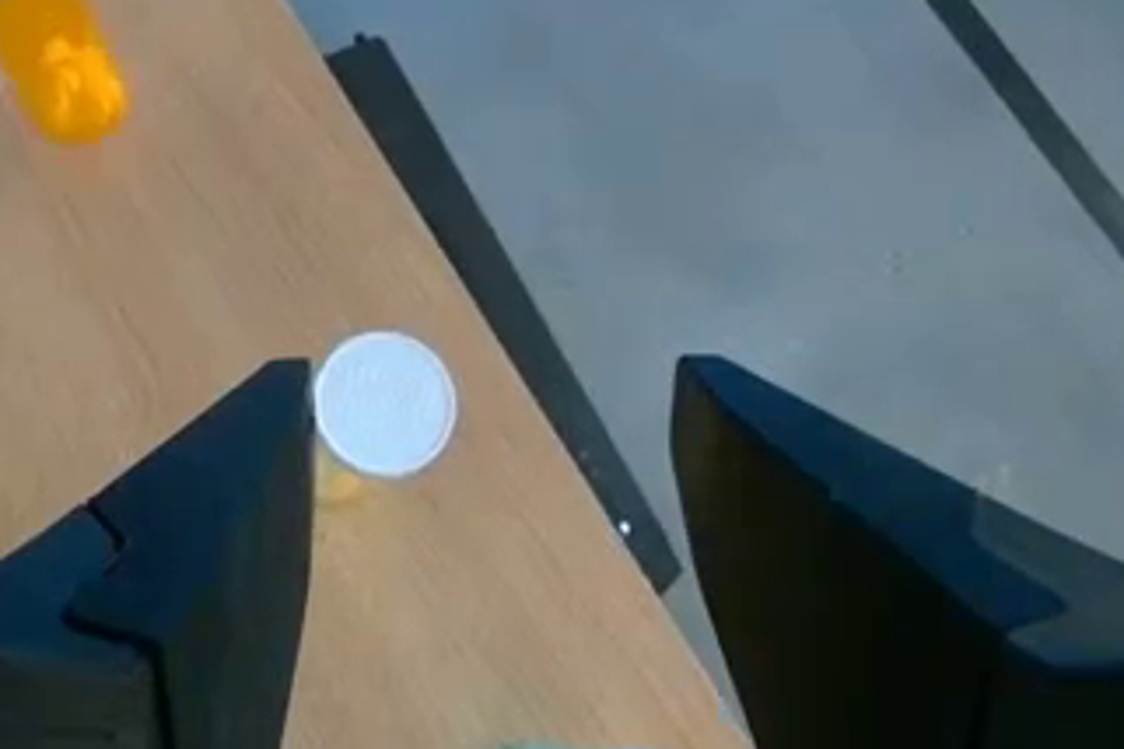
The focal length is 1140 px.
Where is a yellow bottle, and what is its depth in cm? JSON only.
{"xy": [383, 411], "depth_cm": 20.3}
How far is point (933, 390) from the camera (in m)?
1.46
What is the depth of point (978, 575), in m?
0.06
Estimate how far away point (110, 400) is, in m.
0.25
